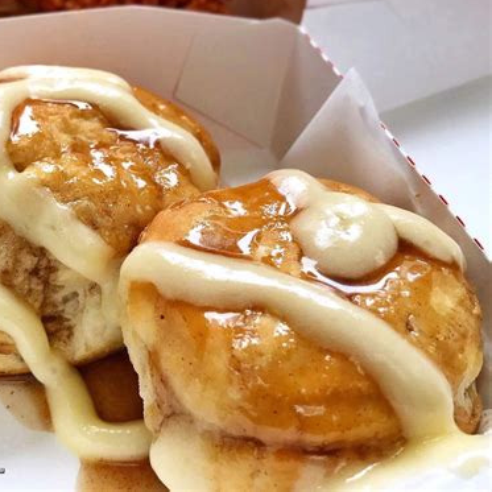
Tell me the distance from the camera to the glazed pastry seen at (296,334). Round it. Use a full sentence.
From the viewpoint of this photo, the glazed pastry seen at (296,334) is 22 centimetres away.
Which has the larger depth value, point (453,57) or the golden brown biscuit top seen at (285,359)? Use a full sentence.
Comparing the golden brown biscuit top seen at (285,359) and point (453,57), the more distant object is point (453,57).
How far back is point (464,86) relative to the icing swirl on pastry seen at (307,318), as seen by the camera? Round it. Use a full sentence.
Taking the icing swirl on pastry seen at (307,318) as the reference, point (464,86) is farther away by 10 centimetres.
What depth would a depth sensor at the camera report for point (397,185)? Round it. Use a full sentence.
The depth of point (397,185) is 28 centimetres.
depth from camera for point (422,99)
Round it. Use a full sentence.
Point (422,99) has a depth from the camera of 32 centimetres.
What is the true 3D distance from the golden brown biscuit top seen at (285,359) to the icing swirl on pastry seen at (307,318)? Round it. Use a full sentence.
distance from the golden brown biscuit top seen at (285,359) to the icing swirl on pastry seen at (307,318) is roughly 1 centimetre
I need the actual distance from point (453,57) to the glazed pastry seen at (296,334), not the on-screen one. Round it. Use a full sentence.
From point (453,57) to the glazed pastry seen at (296,334) it is 13 centimetres.
